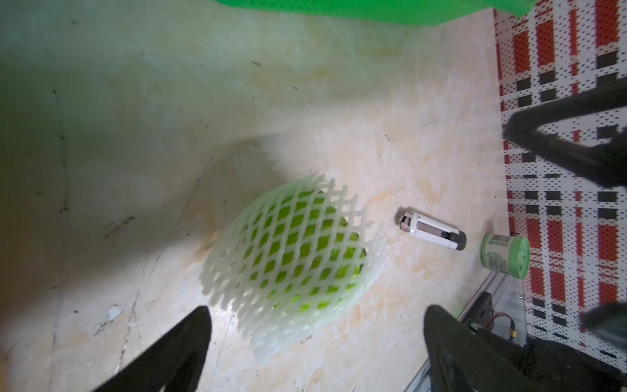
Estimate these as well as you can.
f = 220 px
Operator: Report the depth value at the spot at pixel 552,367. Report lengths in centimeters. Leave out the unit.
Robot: 26.0
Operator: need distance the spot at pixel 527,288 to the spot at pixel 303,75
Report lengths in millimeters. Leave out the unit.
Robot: 715
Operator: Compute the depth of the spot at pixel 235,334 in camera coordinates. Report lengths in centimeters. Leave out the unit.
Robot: 15.8
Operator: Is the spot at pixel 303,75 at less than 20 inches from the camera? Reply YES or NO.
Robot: YES
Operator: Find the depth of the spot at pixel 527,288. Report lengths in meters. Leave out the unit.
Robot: 0.545
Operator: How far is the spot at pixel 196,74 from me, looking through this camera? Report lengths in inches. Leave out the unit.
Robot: 5.5
